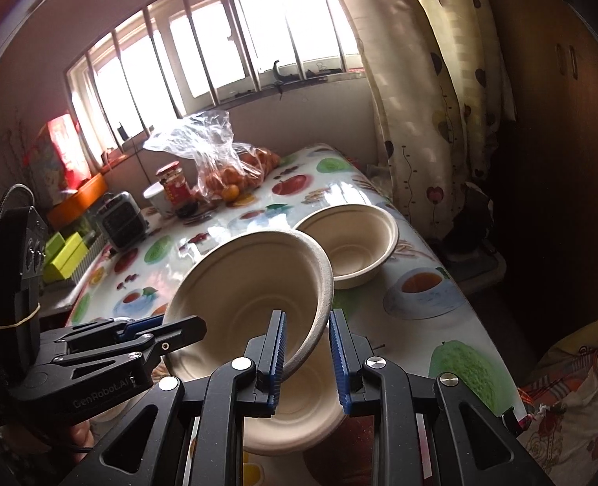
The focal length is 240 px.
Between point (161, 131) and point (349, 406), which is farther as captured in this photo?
point (161, 131)

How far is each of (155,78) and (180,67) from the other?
0.093 m

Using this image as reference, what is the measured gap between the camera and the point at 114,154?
688 mm

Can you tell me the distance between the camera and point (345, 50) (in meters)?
0.592

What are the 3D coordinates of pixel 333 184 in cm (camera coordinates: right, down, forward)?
(6.7, -11.5, 46.3)

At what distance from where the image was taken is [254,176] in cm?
54.6

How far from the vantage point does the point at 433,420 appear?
0.055m

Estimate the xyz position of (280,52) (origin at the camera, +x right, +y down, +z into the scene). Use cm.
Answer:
(-6.5, -63.7, 62.3)

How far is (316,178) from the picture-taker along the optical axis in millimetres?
505

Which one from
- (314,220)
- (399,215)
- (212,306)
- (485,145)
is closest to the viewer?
(212,306)

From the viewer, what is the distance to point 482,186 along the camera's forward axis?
690mm

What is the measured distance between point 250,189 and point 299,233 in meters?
0.423

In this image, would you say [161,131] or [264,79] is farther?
[264,79]

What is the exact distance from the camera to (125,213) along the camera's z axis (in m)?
0.490

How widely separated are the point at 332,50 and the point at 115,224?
0.826 metres

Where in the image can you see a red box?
(63,152)

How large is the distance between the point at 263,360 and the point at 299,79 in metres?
0.784

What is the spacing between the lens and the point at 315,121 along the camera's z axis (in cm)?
69.1
